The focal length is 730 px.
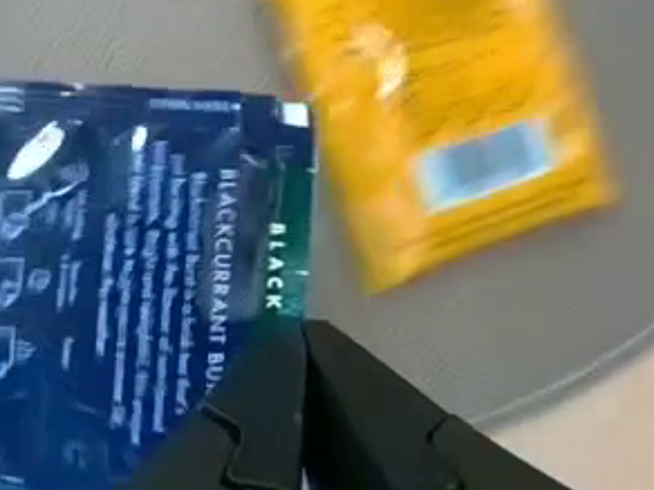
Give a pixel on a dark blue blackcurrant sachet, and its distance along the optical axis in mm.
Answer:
(50, 280), 118 mm

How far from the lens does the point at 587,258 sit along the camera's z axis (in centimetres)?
18.1

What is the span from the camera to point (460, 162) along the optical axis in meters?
0.16

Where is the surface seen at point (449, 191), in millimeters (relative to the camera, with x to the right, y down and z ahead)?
(26, -12, 160)

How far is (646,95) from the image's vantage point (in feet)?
0.64

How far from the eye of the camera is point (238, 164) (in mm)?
126

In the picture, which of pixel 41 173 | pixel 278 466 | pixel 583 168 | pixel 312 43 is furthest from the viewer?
pixel 583 168

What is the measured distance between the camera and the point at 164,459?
0.06 metres

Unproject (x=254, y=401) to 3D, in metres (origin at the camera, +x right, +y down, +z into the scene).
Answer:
(-0.008, 0.017, 0.077)

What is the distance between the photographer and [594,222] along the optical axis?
0.18m

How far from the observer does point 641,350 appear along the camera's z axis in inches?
7.28

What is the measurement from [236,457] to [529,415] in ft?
0.39

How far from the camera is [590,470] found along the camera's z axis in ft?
0.57

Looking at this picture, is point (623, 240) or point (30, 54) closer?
point (30, 54)

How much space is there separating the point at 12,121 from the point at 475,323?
106 millimetres

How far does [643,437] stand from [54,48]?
160 mm

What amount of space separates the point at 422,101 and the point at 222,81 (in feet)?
0.14

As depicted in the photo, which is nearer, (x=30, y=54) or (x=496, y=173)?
(x=30, y=54)
